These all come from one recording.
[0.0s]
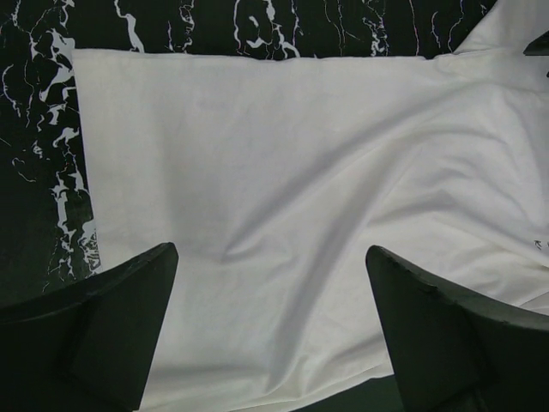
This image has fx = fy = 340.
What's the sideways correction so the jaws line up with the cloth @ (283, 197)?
Right by 0.8 centimeters.
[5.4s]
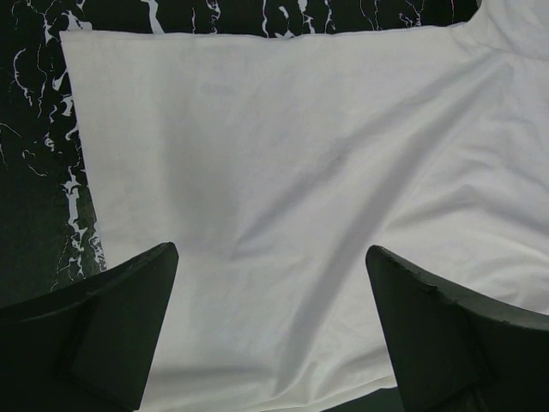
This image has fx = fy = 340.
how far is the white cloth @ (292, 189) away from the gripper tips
Roughly 16.1 centimeters.
